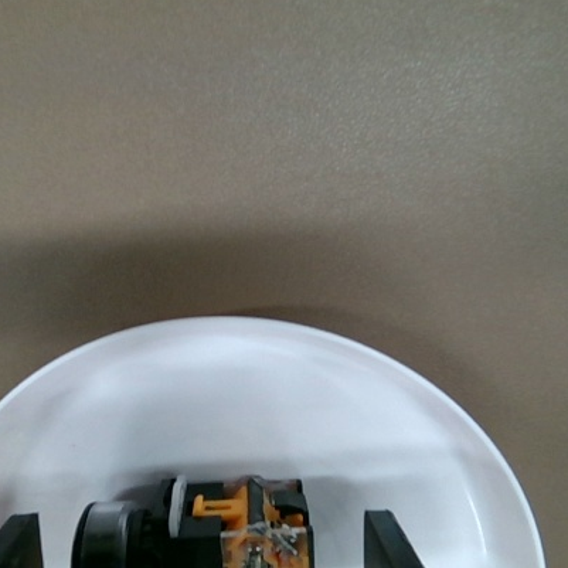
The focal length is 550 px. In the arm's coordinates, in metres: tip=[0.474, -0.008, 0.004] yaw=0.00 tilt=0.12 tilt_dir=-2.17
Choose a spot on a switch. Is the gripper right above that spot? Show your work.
Switch: pixel (196, 564)
Spot straight below the gripper: (202, 521)
Error right in the picture ≈ 0.001 m
Error up in the picture ≈ -0.002 m
Picture right, in the arm's axes = (cos(yaw), sin(yaw)) = (cos(0.00), sin(0.00)) = (1.000, 0.000)
Picture up, in the arm's axes = (-sin(yaw), cos(yaw)) = (0.000, 1.000)
Move = error right * picture right + error up * picture up = 0.001 * (1.000, 0.000) + (-0.002) * (0.000, 1.000) = (0.001, -0.002) m
Goal = tip + move = (0.474, -0.008) + (0.001, -0.002) = (0.475, -0.010) m
Length of the move = sqrt(0.001^2 + (-0.002)^2) = 0.002 m
Lined up (within 0.02 m)? 0.002 < 0.02, so yes
